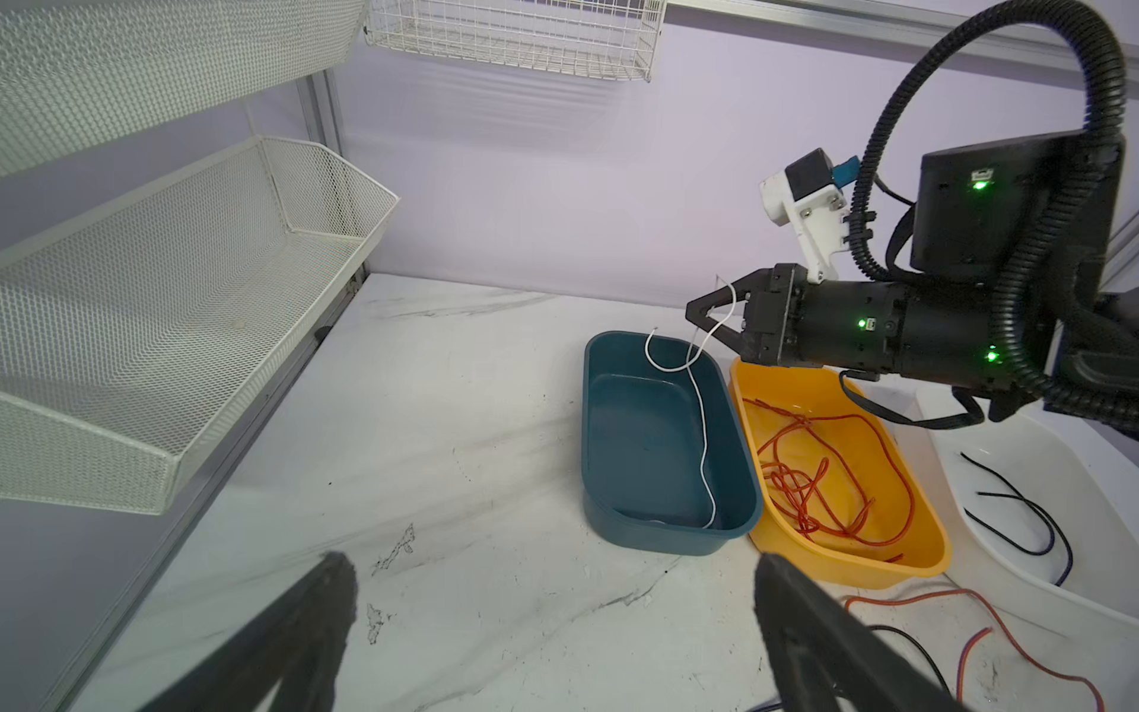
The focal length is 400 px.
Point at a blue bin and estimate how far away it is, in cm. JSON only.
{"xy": [642, 436], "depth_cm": 47.0}
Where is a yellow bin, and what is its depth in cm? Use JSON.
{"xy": [836, 559], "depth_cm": 32.6}
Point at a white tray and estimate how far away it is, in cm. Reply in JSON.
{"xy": [164, 298], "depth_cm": 31.7}
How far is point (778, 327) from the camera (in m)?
0.28
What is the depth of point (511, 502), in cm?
39.7
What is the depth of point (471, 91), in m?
0.53
